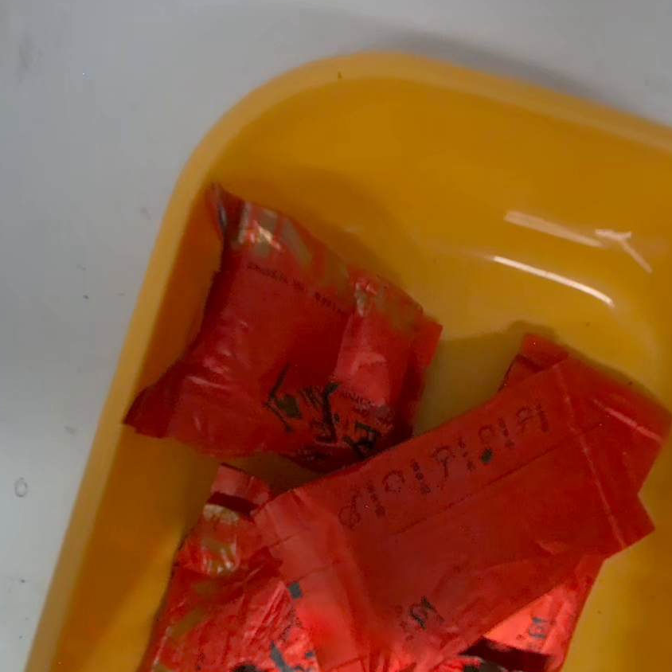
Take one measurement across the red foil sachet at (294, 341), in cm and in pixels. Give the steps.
Actual size ≈ 5.1 cm
Opposite edges: (259, 453), (326, 246)
Size in the image = √((326 − 259)² + (453 − 246)²) = 218 px
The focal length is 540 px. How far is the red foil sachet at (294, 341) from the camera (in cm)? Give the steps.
Depth = focal length × actual size ÷ size in the image = 540 × 5.1 ÷ 218 = 12.6 cm
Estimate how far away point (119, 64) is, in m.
0.191
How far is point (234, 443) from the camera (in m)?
0.125
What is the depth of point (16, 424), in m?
0.177
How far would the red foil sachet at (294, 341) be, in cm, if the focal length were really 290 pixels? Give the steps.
Depth = focal length × actual size ÷ size in the image = 290 × 5.1 ÷ 218 = 6.8 cm
